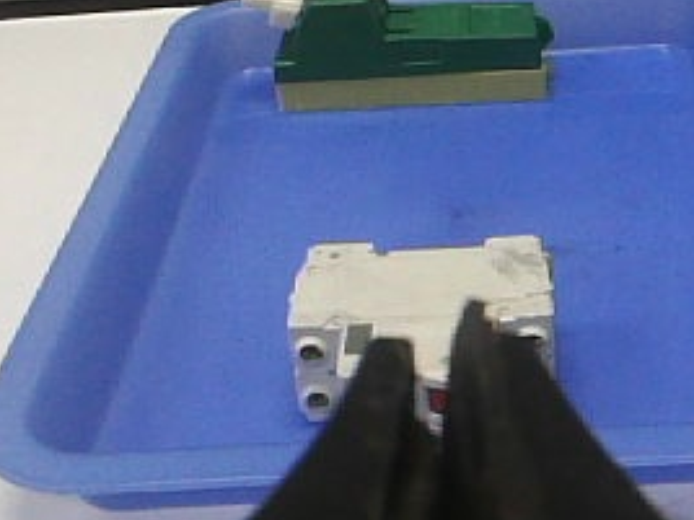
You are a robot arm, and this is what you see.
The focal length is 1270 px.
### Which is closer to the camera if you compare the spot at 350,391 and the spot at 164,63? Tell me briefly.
The spot at 350,391, by the look of it.

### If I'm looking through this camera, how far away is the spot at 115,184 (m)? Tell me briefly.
It's 0.462 metres away.

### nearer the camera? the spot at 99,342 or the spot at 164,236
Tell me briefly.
The spot at 99,342, by the look of it.

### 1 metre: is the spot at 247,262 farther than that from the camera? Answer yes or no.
No

